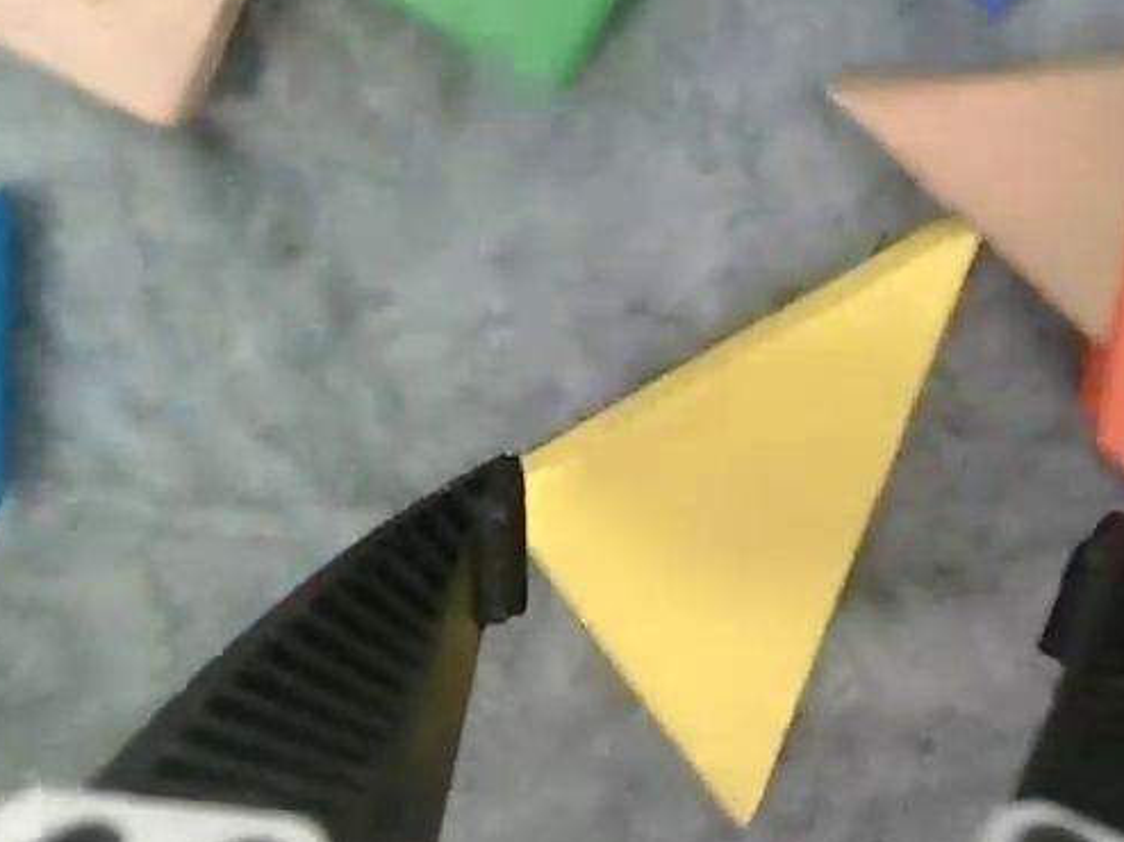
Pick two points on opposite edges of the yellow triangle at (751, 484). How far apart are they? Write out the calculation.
True span: about 4.0 cm
Endpoints: (590, 421), (863, 528)
Apparent span = sqrt((863 - 590)^2 + (528 - 421)^2) = 293 px
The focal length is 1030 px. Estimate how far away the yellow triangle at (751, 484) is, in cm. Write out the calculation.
Depth = focal length * true span / apparent span = 1030 * 4.0 / 293 = 14.1 cm
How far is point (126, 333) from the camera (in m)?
0.136
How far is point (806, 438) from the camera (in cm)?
13.5
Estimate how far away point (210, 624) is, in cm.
15.5
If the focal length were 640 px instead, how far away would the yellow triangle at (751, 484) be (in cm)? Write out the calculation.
Depth = focal length * true span / apparent span = 640 * 4.0 / 293 = 8.7 cm
